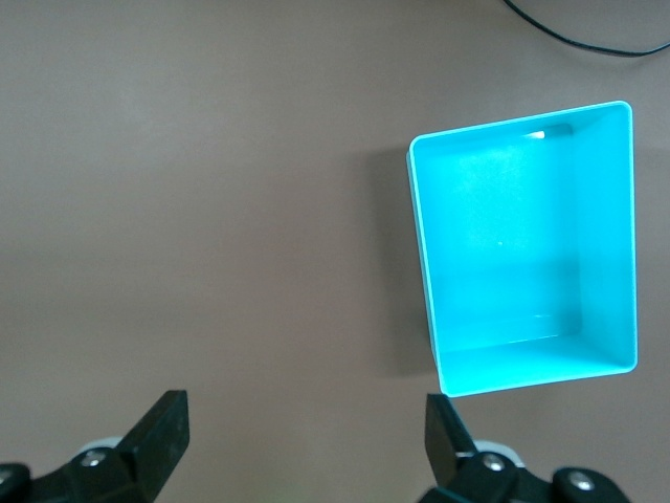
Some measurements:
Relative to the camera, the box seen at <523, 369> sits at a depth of 52 cm.
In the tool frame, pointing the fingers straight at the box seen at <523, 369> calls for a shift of 26 cm to the right and 13 cm down.
